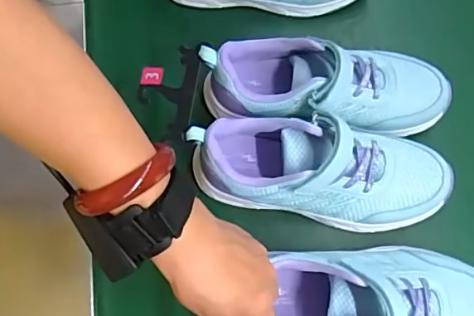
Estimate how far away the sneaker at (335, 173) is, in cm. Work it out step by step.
Edges: (184, 138), (450, 195)
True size across the view ≈ 25.5 cm
Size in pixels = √((450 − 184)² + (195 − 138)²) = 272 px
Focal length ≈ 500 px
Depth = focal length × true size / size in pixels = 500 × 25.5 / 272 = 46.9 cm
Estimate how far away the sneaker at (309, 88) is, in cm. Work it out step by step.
Edges: (200, 59), (451, 86)
True size across the view ≈ 25.0 cm
Size in pixels = √((451 − 200)² + (86 − 59)²) = 252 px
Depth = focal length × true size / size in pixels = 500 × 25.0 / 252 = 49.6 cm
